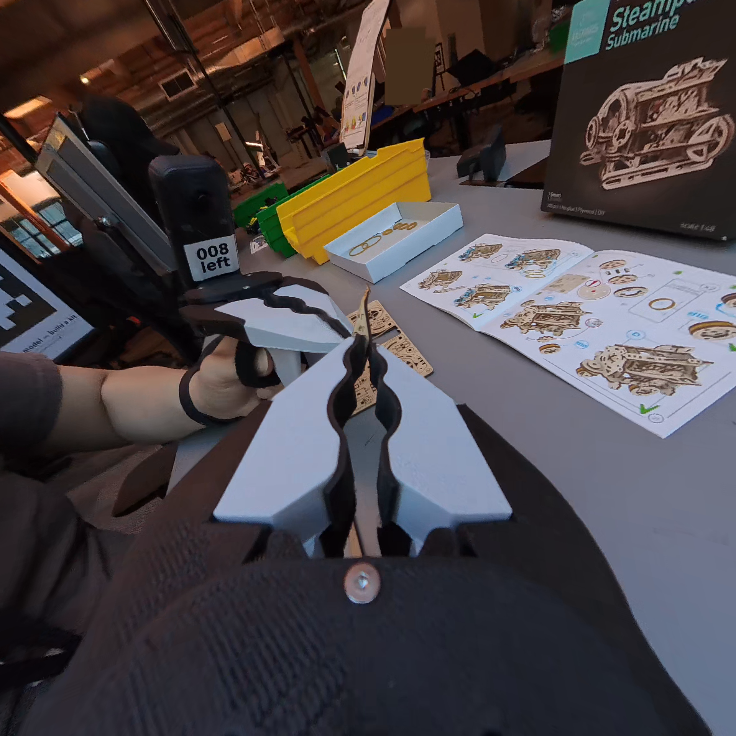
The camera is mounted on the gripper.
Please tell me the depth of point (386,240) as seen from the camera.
Close to 54.9 cm.
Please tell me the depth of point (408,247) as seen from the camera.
Close to 44.0 cm.
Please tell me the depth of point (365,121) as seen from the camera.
Close to 106.7 cm.
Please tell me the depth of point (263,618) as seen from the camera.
Close to 4.6 cm.
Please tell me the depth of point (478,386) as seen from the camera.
Close to 23.8 cm.
